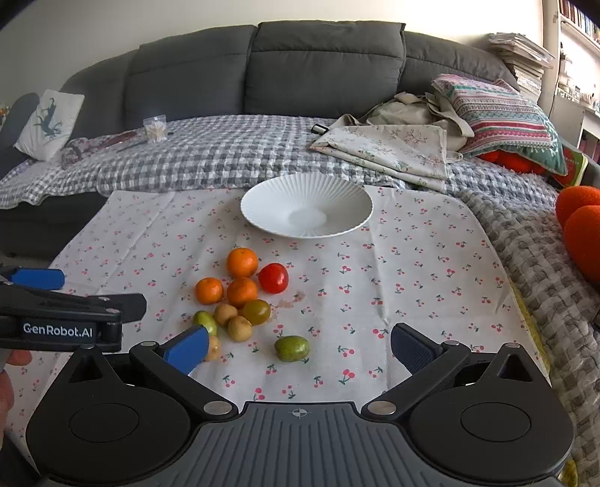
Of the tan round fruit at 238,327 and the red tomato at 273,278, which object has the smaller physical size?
the tan round fruit

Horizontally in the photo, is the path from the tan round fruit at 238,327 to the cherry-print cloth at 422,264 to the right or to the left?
right

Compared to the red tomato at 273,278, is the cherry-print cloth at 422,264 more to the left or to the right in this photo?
right

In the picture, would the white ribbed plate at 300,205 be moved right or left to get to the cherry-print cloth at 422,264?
right

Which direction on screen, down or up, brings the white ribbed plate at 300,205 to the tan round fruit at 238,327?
down

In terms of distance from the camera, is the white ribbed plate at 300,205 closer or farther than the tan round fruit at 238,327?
farther

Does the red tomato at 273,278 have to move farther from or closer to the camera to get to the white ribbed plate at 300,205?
farther

